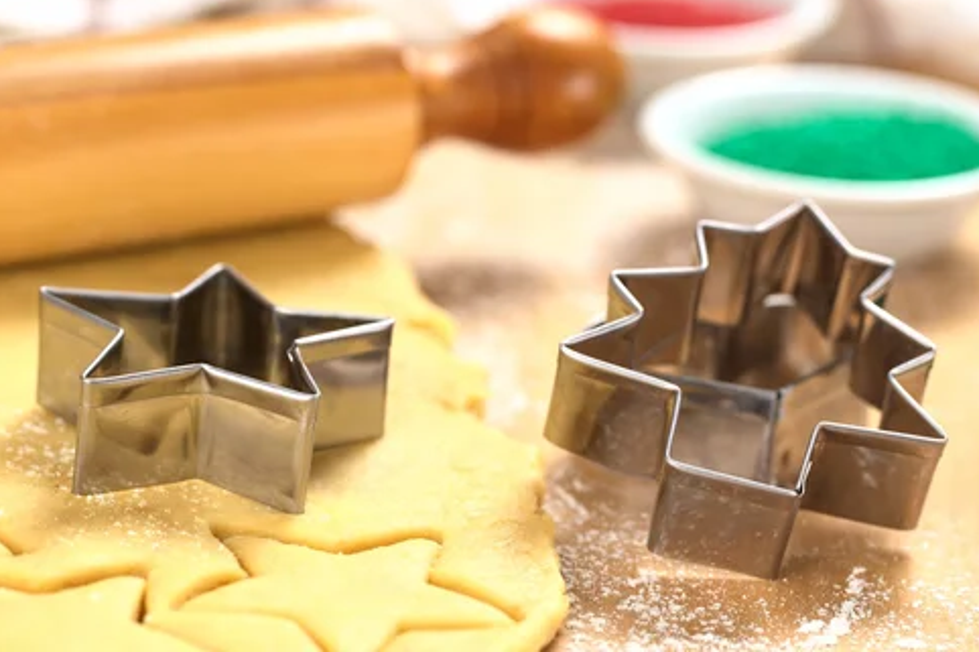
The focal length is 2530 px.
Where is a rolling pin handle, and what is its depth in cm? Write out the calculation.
Position in the image: (523, 82)
Edge pixels: (421, 98), (622, 66)
Size in pixels = √((622 − 421)² + (98 − 66)²) = 204 px
Physical size ≈ 4.4 cm
Distance from the camera = focal length × physical size / size in pixels = 2530 × 4.4 / 204 = 54.6 cm
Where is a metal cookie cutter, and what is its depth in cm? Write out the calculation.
Position in the image: (756, 390)
Edge pixels: (553, 390), (923, 395)
Size in pixels = √((923 − 553)² + (395 − 390)²) = 370 px
Physical size ≈ 6.8 cm
Distance from the camera = focal length × physical size / size in pixels = 2530 × 6.8 / 370 = 46.5 cm
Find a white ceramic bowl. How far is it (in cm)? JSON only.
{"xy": [703, 43], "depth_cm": 60.4}
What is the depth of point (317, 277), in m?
0.508
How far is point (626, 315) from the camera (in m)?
0.457
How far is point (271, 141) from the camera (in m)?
0.510
